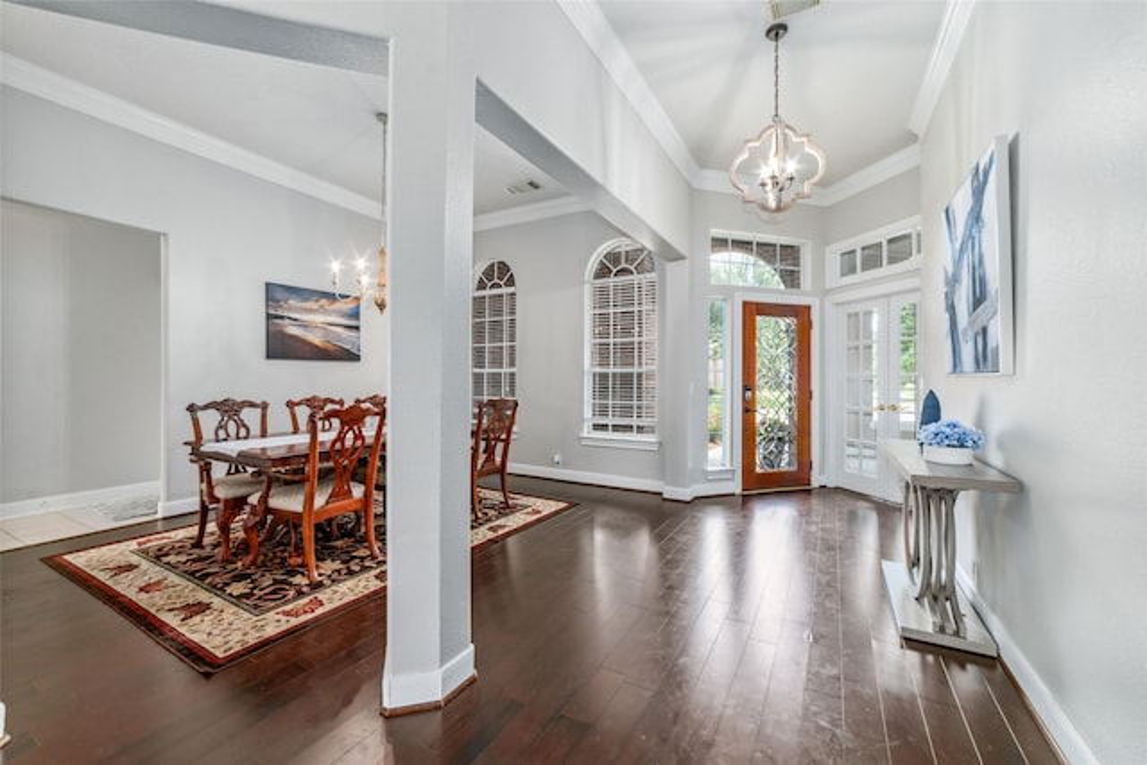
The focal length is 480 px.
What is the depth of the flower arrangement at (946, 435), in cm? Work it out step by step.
Endpoints: (918, 431), (983, 438)
True size ≈ 31.3 cm
Size in the image = sqrt((983 - 918)^2 + (438 - 431)^2) = 65 px
Depth = focal length * true size / size in the image = 480 * 31.3 / 65 = 231.1 cm
